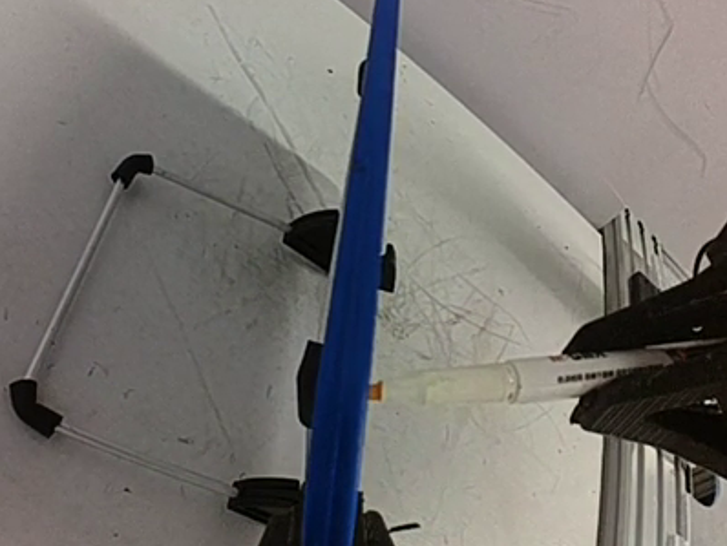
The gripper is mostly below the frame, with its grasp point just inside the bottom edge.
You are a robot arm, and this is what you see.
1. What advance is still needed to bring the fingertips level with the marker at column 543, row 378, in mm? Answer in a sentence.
The gripper's remaining advance to be level with the marker at column 543, row 378 is 35 mm.
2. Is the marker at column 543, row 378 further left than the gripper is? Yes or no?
No
